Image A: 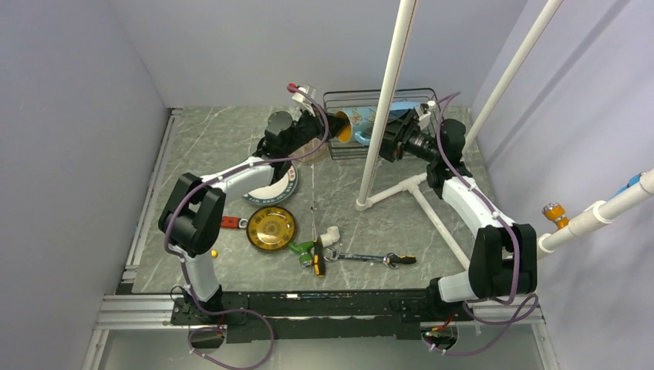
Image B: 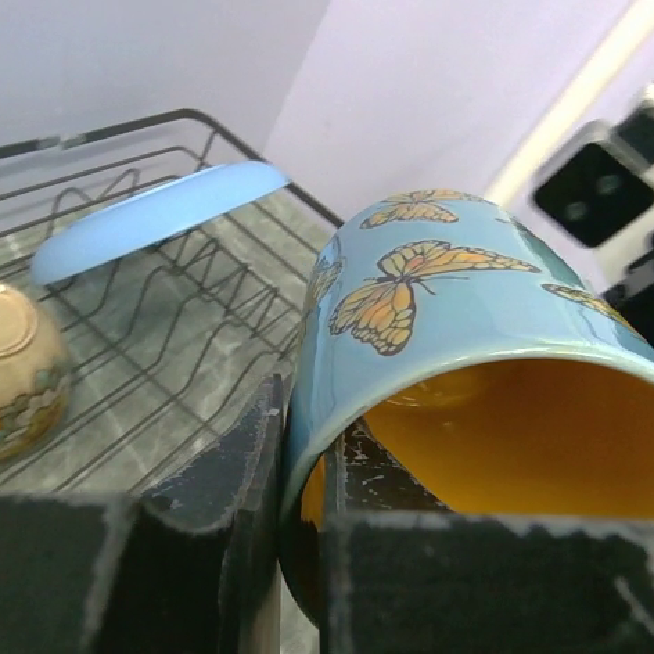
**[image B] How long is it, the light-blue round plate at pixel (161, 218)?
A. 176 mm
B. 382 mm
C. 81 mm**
A. 176 mm

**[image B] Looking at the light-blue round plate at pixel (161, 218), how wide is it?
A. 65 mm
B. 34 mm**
B. 34 mm

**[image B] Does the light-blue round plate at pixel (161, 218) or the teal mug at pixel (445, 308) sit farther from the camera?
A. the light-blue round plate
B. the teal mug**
A. the light-blue round plate

